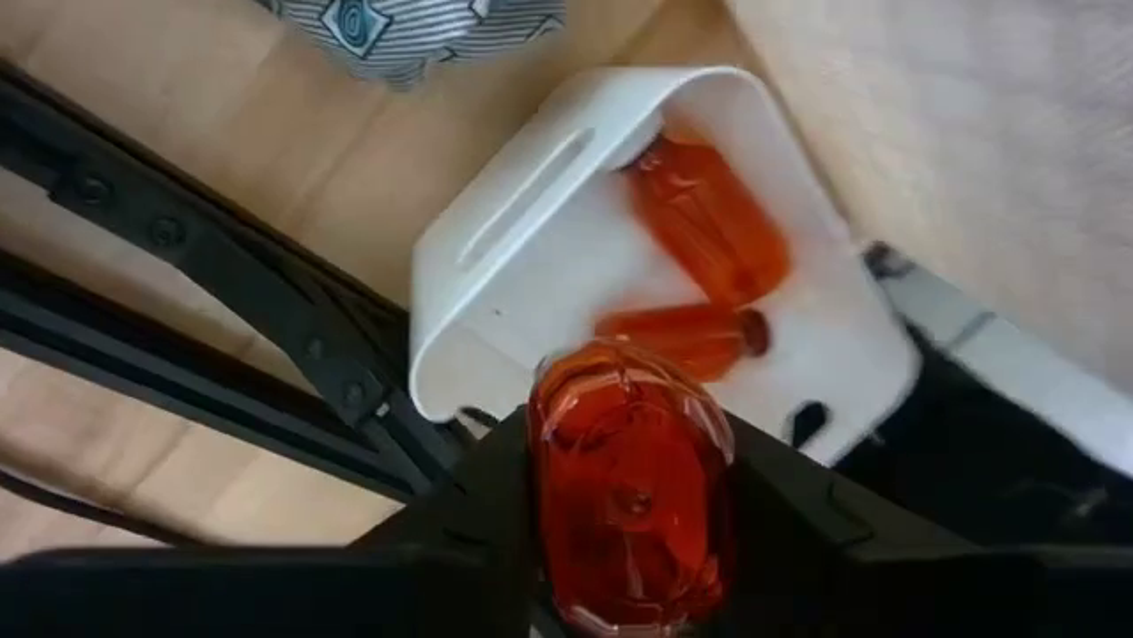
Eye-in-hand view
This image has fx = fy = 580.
What's the minimum gripper opening that fits around the red bottle located at (705,220)?
A: 2.8 centimetres
B: 4.2 centimetres
B
Tell me which of the grey patterned cloth and the red bottle located at (705,220) is more distant from the lens.
A: the red bottle
B: the grey patterned cloth
A
